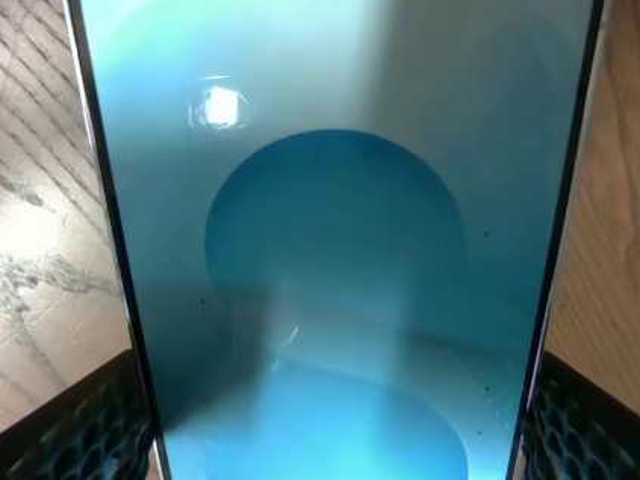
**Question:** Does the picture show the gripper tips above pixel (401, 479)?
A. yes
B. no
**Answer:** A.

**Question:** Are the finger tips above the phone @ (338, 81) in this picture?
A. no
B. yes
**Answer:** A.

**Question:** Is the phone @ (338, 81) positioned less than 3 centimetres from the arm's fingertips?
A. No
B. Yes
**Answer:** A.

